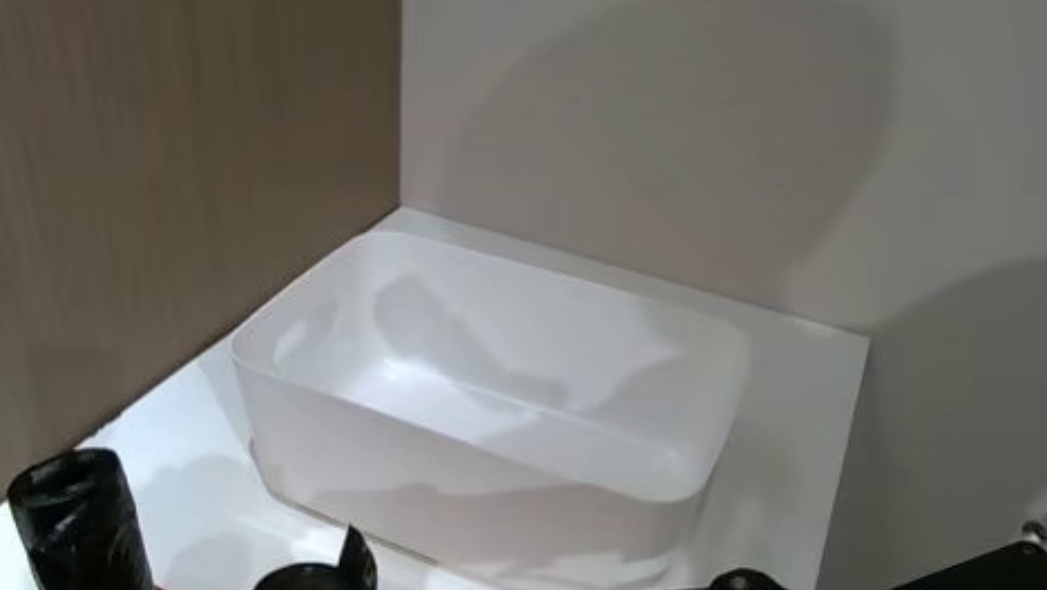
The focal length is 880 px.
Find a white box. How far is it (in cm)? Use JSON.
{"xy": [485, 410], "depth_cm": 68.0}
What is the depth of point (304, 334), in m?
0.62
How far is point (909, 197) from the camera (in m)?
0.71
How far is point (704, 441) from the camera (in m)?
0.61
